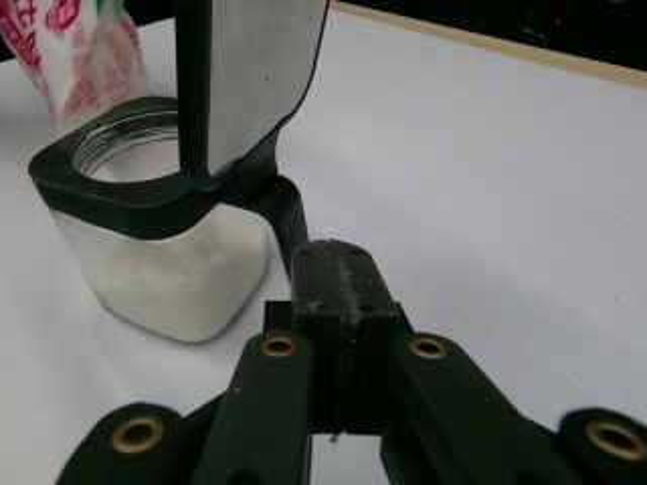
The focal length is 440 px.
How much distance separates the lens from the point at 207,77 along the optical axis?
93 millimetres

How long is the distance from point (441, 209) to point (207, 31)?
0.658ft

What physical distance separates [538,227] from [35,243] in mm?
286

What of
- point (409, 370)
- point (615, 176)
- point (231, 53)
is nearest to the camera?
point (409, 370)

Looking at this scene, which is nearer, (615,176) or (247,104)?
(247,104)

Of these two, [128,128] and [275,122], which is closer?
[275,122]

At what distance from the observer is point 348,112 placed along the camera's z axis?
0.355m

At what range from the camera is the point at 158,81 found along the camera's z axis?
41.1 cm

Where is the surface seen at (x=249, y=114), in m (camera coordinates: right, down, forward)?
(-0.021, -0.036, 0.121)

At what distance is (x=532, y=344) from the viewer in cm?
19.5

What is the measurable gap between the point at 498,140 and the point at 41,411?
313mm

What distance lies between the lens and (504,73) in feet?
1.331

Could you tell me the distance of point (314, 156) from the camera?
30.7cm

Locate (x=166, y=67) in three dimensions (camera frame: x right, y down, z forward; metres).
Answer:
(-0.161, -0.180, 0.438)

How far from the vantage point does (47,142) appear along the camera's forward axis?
1.085 feet

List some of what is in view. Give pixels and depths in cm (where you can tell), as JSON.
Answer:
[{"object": "lid", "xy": [253, 77], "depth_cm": 11.3}, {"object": "jar", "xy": [168, 243], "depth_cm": 15.6}, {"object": "bag", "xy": [71, 49]}]

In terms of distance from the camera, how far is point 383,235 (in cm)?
24.6
